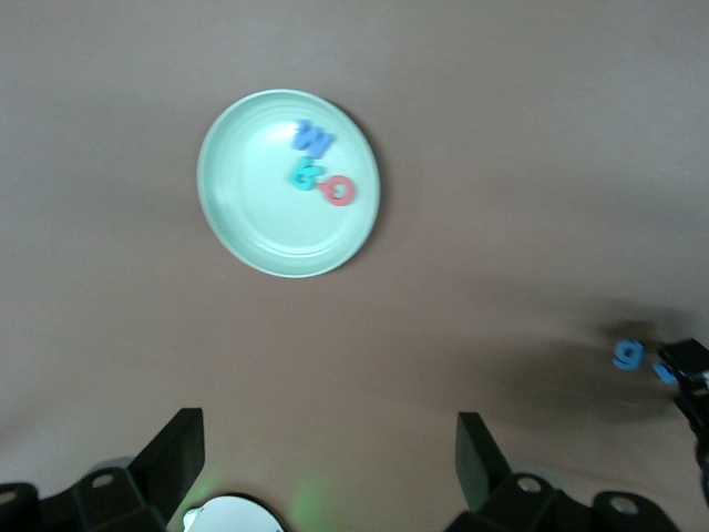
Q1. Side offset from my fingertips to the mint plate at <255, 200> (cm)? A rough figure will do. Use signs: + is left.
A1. 11

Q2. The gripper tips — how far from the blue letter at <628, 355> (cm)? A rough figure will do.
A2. 43

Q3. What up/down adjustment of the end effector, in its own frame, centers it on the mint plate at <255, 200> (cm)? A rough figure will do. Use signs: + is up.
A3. 11

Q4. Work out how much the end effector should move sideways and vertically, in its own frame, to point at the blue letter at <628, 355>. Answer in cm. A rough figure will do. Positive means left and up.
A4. (-31, -6)

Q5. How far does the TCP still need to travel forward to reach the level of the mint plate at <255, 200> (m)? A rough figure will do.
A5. 0.34

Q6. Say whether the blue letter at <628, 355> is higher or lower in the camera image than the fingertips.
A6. higher

